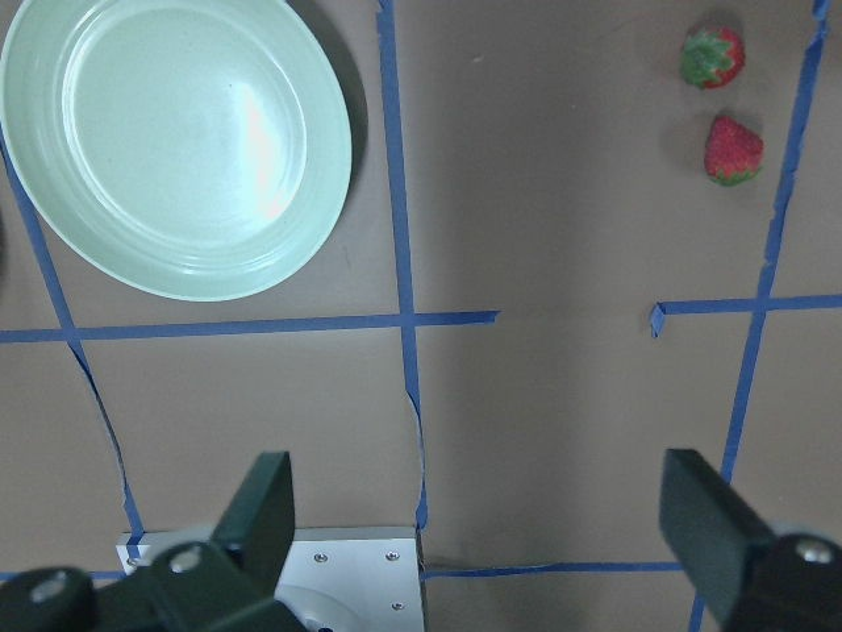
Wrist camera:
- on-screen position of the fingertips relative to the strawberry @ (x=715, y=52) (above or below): Below.
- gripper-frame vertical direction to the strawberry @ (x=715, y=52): Up.
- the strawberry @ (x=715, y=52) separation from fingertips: 27.2 centimeters.
